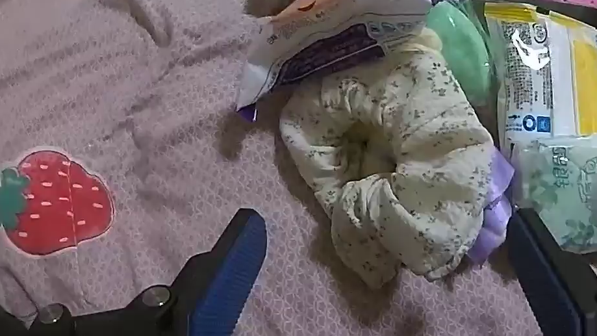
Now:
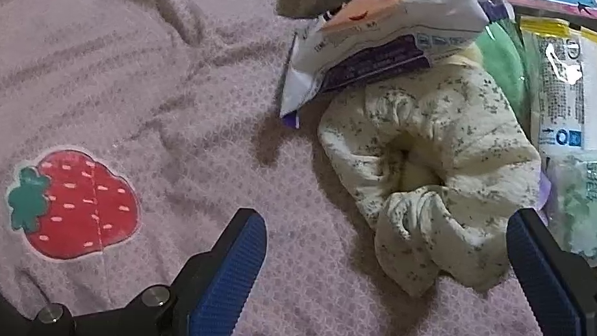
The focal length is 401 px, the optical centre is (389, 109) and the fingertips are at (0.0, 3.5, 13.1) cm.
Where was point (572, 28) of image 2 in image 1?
[540, 13]
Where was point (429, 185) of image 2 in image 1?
[382, 173]
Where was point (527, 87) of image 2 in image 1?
[492, 74]
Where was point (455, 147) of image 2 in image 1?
[403, 131]
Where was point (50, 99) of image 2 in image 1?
[30, 103]
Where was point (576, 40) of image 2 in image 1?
[543, 24]
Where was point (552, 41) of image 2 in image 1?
[518, 26]
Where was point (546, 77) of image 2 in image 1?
[511, 63]
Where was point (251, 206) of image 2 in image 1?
[217, 199]
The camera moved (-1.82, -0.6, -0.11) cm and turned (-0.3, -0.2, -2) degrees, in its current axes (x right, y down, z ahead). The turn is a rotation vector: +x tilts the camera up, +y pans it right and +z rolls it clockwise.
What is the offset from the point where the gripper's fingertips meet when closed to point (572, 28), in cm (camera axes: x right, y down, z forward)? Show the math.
Same point in image 1: (540, 13)
Lens distortion: too large to triangulate
Estimated depth ≈ 21.2 cm
Right of the camera ≈ 10.6 cm
Down from the camera ≈ -4.7 cm
From the fingertips = (right, down, depth) - fingertips = (10.6, -4.7, 21.2) - (0.0, 3.5, 13.1) = (10.6, -8.2, 8.1) cm
Between the fingers? no
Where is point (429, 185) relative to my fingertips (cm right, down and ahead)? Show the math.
Same point in image 1: (382, 173)
Lens distortion: small
Corrected for the turn = (382, 173) rotated by (0.3, 0.2, 2) degrees = (381, 171)
Shift in x = 381 - 429 = -48 px
Pixels from centre = 381 - 389 = -8 px
Depth = (focal length · move right - pixels from centre · move ahead) / shift = (401 · (-1.82) - (-8) · (-0.11)) / (-48) = (-729.82 - 0.88) / (-48) = -730.7 / (-48) = 15.2 cm
Right of the camera = (x - centre x) · depth / focal length = (429 - 389) · 15.2 / 401 = 1.5 cm
Down from the camera = (y - centre y) · depth / focal length = (185 - 109) · 15.2 / 401 = 2.9 cm
From the fingertips = (right, down, depth) - fingertips = (1.5, 2.9, 15.2) - (0.0, 3.5, 13.1) = (1.5, -0.6, 2.1) cm
Between the fingers? no
